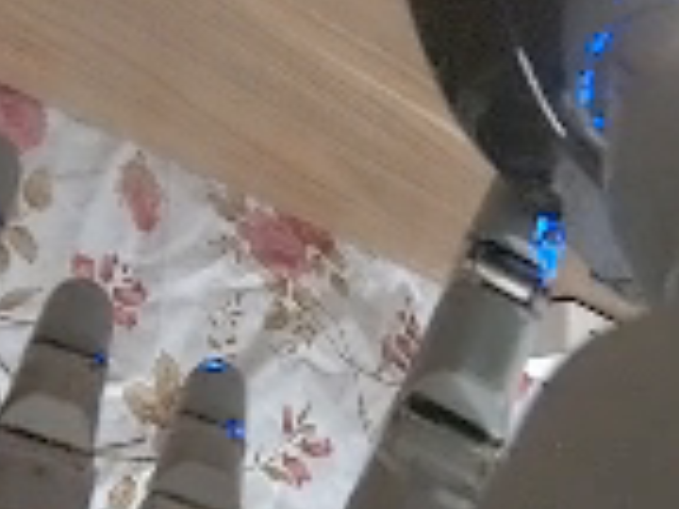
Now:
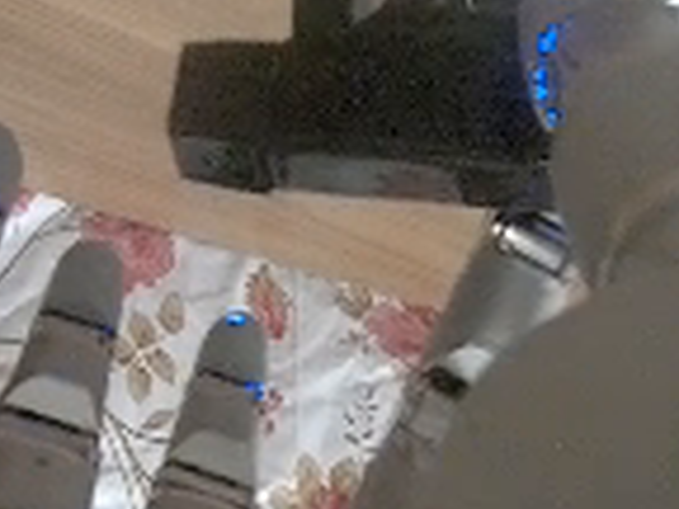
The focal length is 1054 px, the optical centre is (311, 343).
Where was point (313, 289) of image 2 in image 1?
[188, 185]
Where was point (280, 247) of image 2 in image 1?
[160, 135]
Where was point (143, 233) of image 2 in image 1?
[14, 99]
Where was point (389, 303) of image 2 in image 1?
[262, 211]
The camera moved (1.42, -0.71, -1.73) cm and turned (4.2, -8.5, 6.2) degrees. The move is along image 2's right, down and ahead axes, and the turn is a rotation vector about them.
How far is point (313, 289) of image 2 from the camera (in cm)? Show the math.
In image 1: (188, 185)
Lens distortion: small, but non-square pixels can throw off triangulation
Depth by eye ≈ 70.8 cm
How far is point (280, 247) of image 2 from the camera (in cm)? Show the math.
In image 1: (160, 135)
Lens distortion: small, but non-square pixels can throw off triangulation
Depth by eye ≈ 67.5 cm
